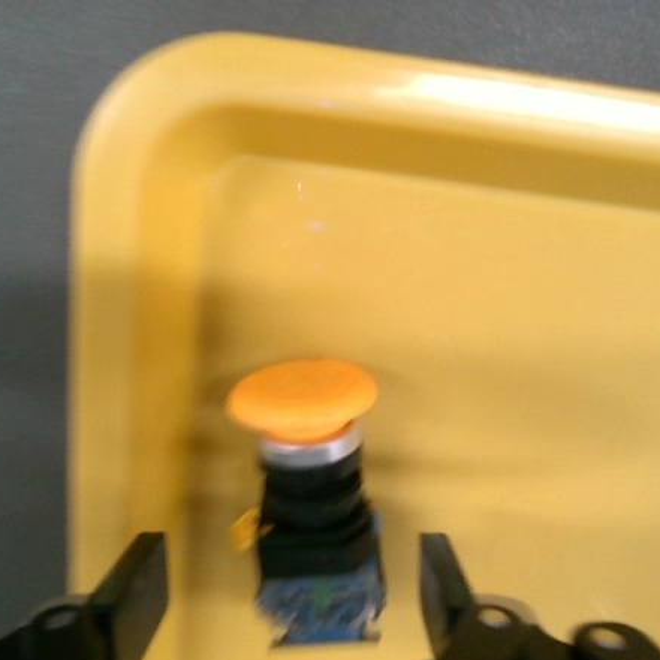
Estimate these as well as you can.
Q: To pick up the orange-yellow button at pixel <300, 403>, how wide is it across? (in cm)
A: ~3.7 cm.
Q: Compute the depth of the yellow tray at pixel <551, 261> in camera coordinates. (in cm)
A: ~16.3 cm.
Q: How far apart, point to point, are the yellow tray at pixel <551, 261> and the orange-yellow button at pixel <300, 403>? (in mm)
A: ~83 mm.
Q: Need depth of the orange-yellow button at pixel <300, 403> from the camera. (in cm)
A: ~14.4 cm.
